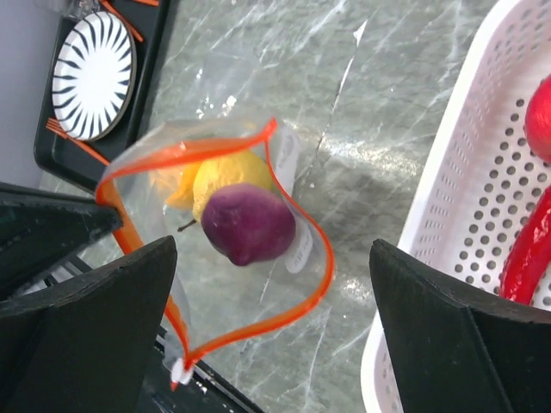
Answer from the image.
- Estimate depth: pixel (488, 215).
- Maybe 277 mm.
- From pixel (202, 238), how far is pixel (488, 215)?
- Roughly 312 mm.
- Quick one: how much further out is pixel (97, 58) than pixel (414, 335)?
- Something like 435 mm.
- Tell me if pixel (275, 359) is nearer to the camera than 600 mm. Answer yes or no.
- Yes.
- What is the distance between pixel (275, 359) and pixel (97, 58), measured point to point?
- Just about 520 mm.
- So how far away from us is pixel (143, 132) in this picture?
- 486 mm, roughly.
